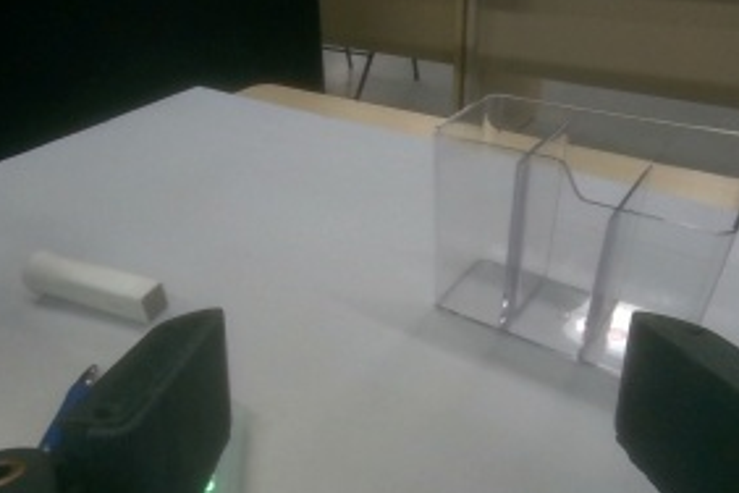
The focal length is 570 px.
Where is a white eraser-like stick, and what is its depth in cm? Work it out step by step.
Pixel: (100, 287)
Edges: (90, 305), (101, 265)
Apparent size = √((101 - 90)² + (305 - 265)²) = 41 px
Real size ≈ 2.4 cm
Depth = focal length · real size / apparent size = 570 · 2.4 / 41 = 33.4 cm
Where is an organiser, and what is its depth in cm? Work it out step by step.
Pixel: (601, 232)
Edges: (439, 214), (724, 259)
Apparent size = √((724 - 439)² + (259 - 214)²) = 289 px
Real size ≈ 12.1 cm
Depth = focal length · real size / apparent size = 570 · 12.1 / 289 = 23.9 cm
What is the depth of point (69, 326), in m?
0.32
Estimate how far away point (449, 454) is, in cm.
24.0
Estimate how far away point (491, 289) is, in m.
0.29
